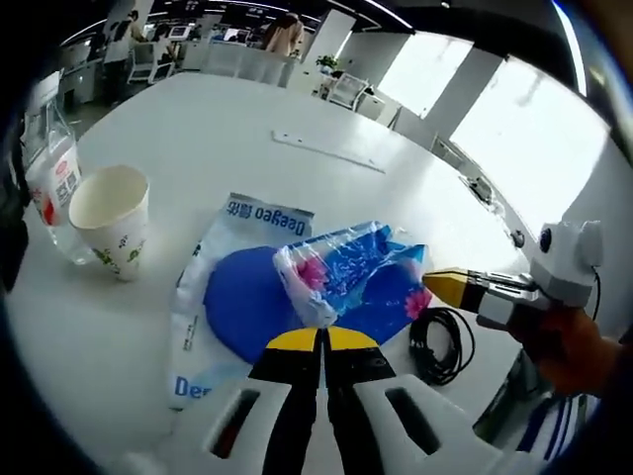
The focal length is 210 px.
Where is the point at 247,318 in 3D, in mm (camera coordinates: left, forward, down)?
(59, 150, 65)

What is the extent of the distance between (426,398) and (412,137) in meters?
3.486

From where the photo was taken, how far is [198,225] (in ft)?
0.634

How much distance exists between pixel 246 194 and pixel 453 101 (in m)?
3.318

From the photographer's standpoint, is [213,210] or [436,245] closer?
[213,210]

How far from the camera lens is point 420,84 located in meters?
2.650

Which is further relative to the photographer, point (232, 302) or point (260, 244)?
point (260, 244)

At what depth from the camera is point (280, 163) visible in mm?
327

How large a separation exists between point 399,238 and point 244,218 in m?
0.164

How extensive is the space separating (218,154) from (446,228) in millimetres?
524

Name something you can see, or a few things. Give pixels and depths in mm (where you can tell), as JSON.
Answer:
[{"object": "flat plastic bag", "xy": [203, 259], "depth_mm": 162}, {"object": "flat strip", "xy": [327, 150], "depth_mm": 436}, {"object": "paper cup", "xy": [111, 218]}, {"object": "tissue pack", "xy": [346, 272], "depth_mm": 161}, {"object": "table", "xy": [226, 147], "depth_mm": 299}, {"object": "bottle", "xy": [48, 173]}]

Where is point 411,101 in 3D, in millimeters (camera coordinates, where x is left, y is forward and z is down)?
(-1563, 2865, -2352)

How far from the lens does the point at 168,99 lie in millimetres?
342

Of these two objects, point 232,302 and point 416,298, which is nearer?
point 232,302

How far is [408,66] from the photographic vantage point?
2.807 metres

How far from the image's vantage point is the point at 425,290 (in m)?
0.186

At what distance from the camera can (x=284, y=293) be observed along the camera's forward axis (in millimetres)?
178

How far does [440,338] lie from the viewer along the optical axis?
0.227 metres
